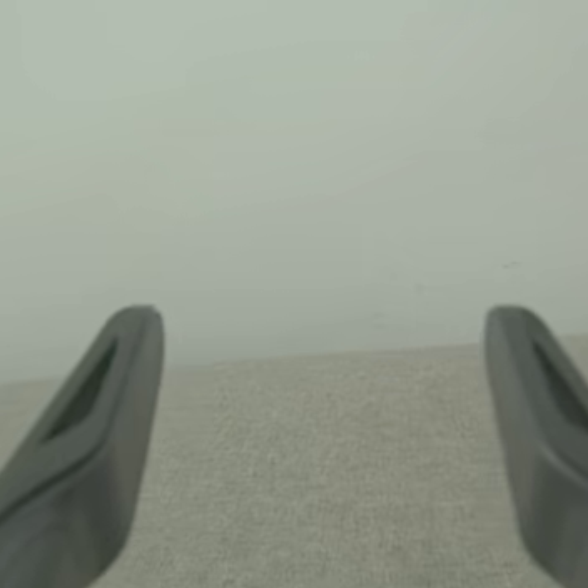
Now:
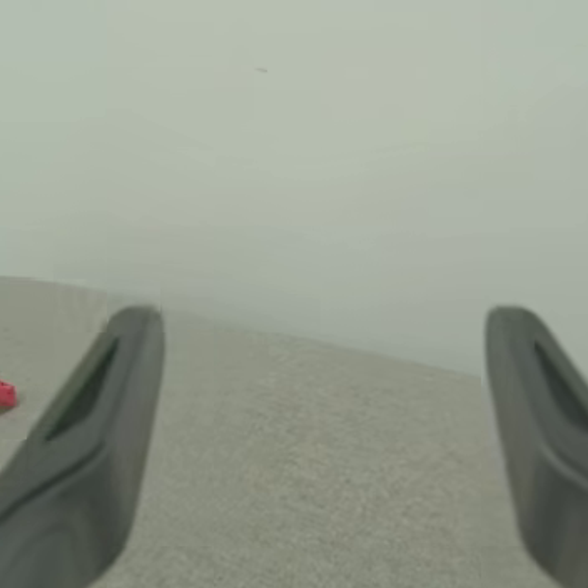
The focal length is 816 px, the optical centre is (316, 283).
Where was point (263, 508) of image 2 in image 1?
out of view
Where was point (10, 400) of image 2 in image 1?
out of view
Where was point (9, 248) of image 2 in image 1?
out of view
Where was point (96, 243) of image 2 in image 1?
out of view
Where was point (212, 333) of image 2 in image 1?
out of view
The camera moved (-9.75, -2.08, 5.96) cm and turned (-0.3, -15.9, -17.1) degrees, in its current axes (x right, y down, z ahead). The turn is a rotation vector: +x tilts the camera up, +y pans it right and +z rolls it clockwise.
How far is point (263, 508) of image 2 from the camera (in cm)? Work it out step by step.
Same point in image 1: out of view, so can't triangulate
Depth ≈ 36.3 cm
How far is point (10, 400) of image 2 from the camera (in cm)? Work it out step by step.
Same point in image 1: out of view, so can't triangulate
Depth ≈ 45.2 cm
